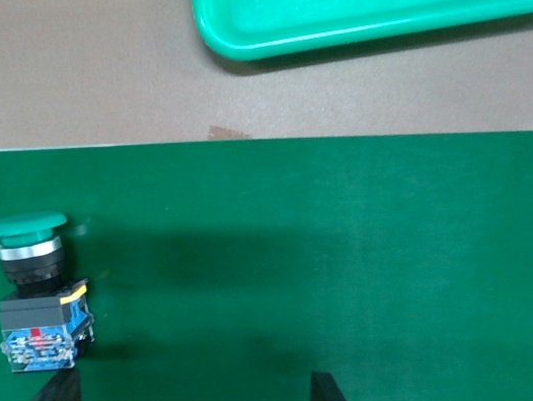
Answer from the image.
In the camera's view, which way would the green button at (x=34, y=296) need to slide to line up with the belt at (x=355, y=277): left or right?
right
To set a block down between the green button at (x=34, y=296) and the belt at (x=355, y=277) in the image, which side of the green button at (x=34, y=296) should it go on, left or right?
right
